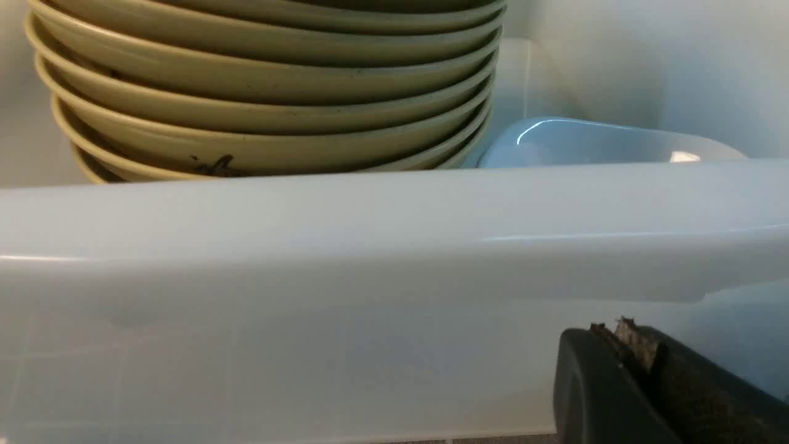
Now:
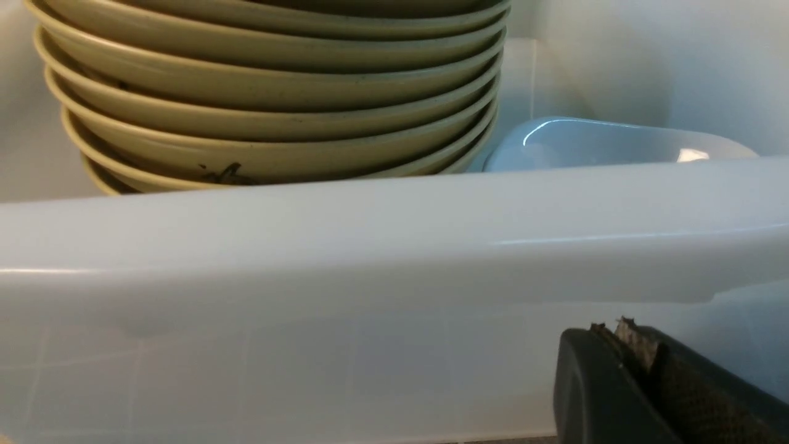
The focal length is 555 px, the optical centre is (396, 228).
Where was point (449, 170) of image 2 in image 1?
[444, 166]
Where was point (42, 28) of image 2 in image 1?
[33, 14]
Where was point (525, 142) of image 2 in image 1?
[519, 141]
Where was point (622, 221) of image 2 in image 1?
[617, 219]
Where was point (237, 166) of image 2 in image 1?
[229, 158]
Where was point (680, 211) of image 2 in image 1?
[675, 211]
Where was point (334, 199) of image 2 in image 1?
[329, 192]
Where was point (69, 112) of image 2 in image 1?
[59, 100]
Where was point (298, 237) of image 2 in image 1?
[292, 230]
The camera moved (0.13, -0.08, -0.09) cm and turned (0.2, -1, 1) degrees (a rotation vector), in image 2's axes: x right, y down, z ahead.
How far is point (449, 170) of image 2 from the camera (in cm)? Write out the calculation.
Match in image 1: (444, 166)
Lens distortion: small
Corrected for the turn = (444, 166) rotated by (-0.2, 1, -1) degrees = (453, 167)
Parallax in x = 453 − 449 = 4 px, too small to triangulate
Depth ≈ 25.6 cm
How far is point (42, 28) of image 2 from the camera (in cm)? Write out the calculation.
Match in image 1: (33, 14)
Lens distortion: small
Corrected for the turn = (33, 14) rotated by (-0.2, 1, -1) degrees = (44, 25)
Parallax in y = 25 − 28 = -3 px, too small to triangulate
Depth ≈ 22.1 cm
